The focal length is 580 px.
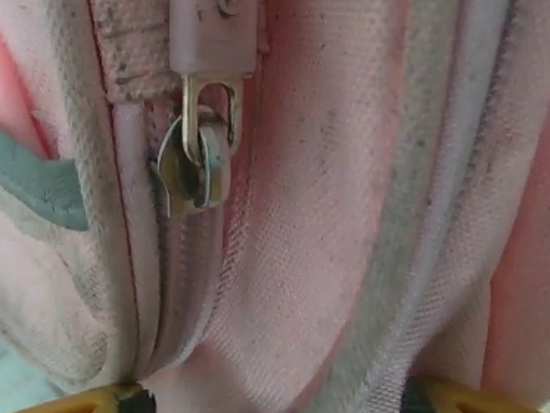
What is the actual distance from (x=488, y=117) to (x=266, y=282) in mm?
46

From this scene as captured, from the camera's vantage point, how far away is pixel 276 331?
0.332 ft

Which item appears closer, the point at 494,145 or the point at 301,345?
the point at 494,145

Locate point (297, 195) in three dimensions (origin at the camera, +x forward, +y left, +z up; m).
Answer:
(0.092, -0.004, 0.002)

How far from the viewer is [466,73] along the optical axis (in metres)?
0.07

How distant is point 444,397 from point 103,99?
0.06 m

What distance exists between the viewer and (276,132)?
92mm

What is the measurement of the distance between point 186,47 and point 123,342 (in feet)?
0.15

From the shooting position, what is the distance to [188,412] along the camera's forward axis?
0.374 ft

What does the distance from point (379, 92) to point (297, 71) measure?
16mm

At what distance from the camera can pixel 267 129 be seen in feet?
0.30

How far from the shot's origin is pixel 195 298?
3.79 inches

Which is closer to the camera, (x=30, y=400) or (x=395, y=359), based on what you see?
(x=395, y=359)

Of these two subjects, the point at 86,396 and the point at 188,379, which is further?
the point at 188,379

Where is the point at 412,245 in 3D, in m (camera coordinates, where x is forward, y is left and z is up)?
(0.077, -0.018, -0.005)

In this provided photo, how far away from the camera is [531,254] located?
0.296 feet

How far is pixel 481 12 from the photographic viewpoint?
6.6cm

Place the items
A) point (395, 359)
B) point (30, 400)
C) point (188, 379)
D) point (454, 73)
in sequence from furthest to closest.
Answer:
point (30, 400) → point (188, 379) → point (395, 359) → point (454, 73)

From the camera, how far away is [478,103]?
70 millimetres

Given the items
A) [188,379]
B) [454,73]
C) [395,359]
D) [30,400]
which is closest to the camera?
[454,73]

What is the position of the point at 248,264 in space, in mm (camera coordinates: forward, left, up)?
(100, 5, -10)

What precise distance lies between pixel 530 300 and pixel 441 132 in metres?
0.04
